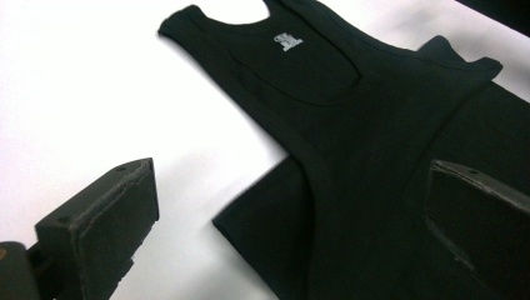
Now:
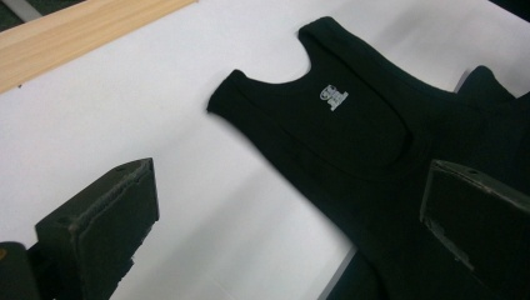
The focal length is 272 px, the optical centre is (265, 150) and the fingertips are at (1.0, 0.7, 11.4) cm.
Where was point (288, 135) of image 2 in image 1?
[235, 61]
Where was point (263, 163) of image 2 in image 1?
[206, 78]
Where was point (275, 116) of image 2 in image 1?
[224, 45]
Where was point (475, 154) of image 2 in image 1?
[422, 94]
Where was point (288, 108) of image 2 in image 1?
[239, 42]
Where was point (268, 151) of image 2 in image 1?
[212, 69]
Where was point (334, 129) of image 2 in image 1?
[284, 63]
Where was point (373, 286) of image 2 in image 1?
[298, 183]
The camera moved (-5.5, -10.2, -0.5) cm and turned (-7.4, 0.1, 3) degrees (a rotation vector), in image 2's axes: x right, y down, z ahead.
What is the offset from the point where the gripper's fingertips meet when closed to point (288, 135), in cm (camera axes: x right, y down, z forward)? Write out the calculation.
Match in image 1: (235, 61)
Lens distortion: small
Without the rotation = (235, 61) rotated by (7.4, -0.1, -3) degrees = (227, 22)
Disparity in y = 22 - 135 = -113 px
Pixels from centre = 22 - 150 = -128 px
Depth = (focal length * move down - pixels from centre * move ahead) / disparity = (272 * (-10.2) - (-128) * (-0.5)) / (-113) = (-2774.4 - 64) / (-113) = -2838.4 / (-113) = 25.1 cm
Right of the camera = (x - centre x) * depth / focal length = (288 - 265) * 25.1 / 272 = 2.1 cm
Down from the camera = (y - centre y) * depth / focal length = (135 - 150) * 25.1 / 272 = -1.4 cm
Offset = (right, down, depth) - fingertips = (2.1, -1.4, 25.1) - (1.0, 0.7, 11.4) = (1.1, -2.1, 13.7) cm
If I closed now, would that point be between the fingertips? no
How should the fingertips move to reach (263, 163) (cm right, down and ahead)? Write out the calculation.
Match in image 1: (206, 78)
Lens distortion: small
Without the rotation = (206, 78) rotated by (7.4, -0.1, -3) degrees = (198, 42)
Disparity in y = 42 - 163 = -121 px
Pixels from centre = 42 - 150 = -108 px
Depth = (focal length * move down - pixels from centre * move ahead) / disparity = (272 * (-10.2) - (-108) * (-0.5)) / (-121) = (-2774.4 - 54) / (-121) = -2828.4 / (-121) = 23.4 cm
Right of the camera = (x - centre x) * depth / focal length = (263 - 265) * 23.4 / 272 = -0.2 cm
Down from the camera = (y - centre y) * depth / focal length = (163 - 150) * 23.4 / 272 = 1.1 cm
Offset = (right, down, depth) - fingertips = (-0.2, 1.1, 23.4) - (1.0, 0.7, 11.4) = (-1.2, 0.4, 12.0) cm
If I closed now, would that point be between the fingertips? no
